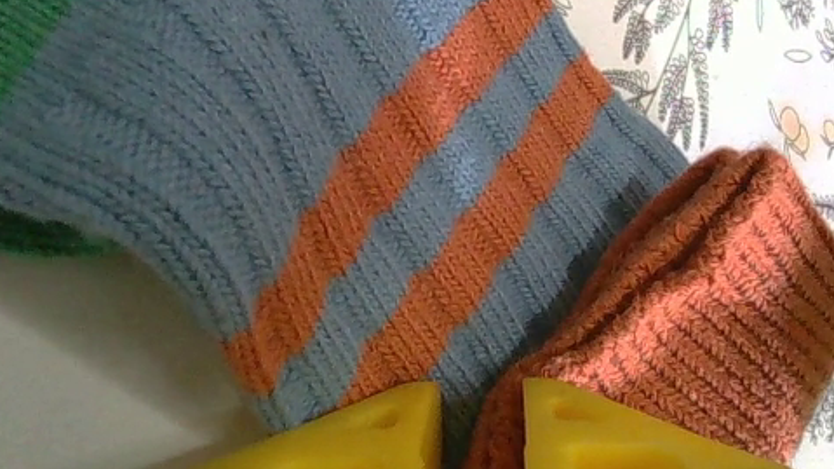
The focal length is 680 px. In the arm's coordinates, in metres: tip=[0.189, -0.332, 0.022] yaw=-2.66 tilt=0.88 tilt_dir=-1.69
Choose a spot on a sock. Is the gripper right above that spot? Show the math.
Sock: at (716, 321)
Where the gripper would land: (473, 415)
Gap right in the picture: about 0.031 m
Gap up in the picture: about 0.012 m
Picture right, in the arm's axes = (cos(yaw), sin(yaw)) = (cos(-2.66), sin(-2.66)) = (-0.886, -0.463)
Picture up, in the arm's axes = (-sin(yaw), cos(yaw)) = (0.463, -0.886)
Move = gap right * picture right + gap up * picture up = 0.031 * (-0.886, -0.463) + 0.012 * (0.463, -0.886) = (-0.022, -0.025) m
Goal = tip + move = (0.189, -0.332) + (-0.022, -0.025) = (0.167, -0.357) m
Distance to move = sqrt((-0.022)^2 + (-0.025)^2) = 0.033 m
Lined up (within 0.02 m)? 0.033 >= 0.02, so no
